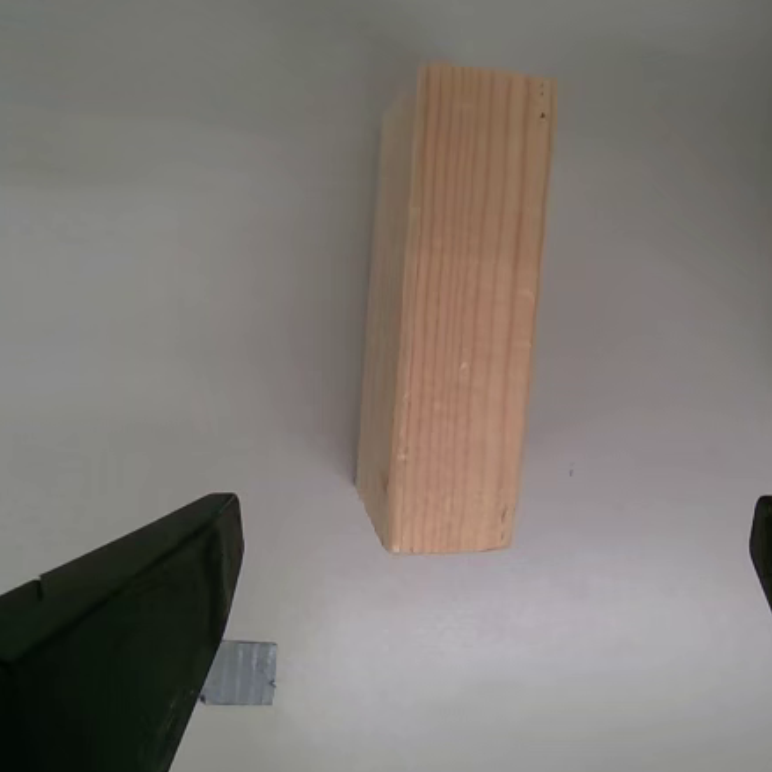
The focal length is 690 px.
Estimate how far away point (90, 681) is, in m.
0.067
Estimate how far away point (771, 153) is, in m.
0.250
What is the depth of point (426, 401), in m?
0.176
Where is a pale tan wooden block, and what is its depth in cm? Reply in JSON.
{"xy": [465, 141], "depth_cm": 16.7}
